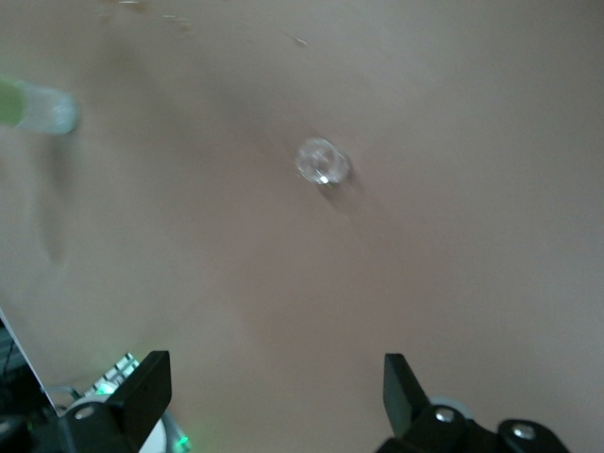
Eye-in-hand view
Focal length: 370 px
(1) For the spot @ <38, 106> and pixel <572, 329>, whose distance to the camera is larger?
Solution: The spot @ <38, 106>.
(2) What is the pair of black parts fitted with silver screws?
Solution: The gripper's fingers
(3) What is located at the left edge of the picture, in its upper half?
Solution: It is a rounded object, pale and translucent at one end and light green at the other.
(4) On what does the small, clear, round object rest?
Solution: A plain, pale beige surface
